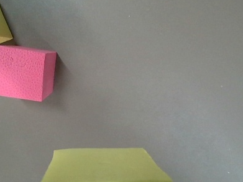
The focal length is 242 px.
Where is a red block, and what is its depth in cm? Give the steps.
Pixel: (23, 72)
Opposite edges: (20, 98), (26, 47)
Apparent size = sqrt((26 - 20)^2 + (98 - 47)^2) = 51 px
True size: about 6.3 cm
Depth = focal length * true size / apparent size = 242 * 6.3 / 51 = 29.9 cm
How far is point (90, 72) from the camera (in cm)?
35.4
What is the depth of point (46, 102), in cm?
36.1
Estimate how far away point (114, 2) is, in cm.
33.3
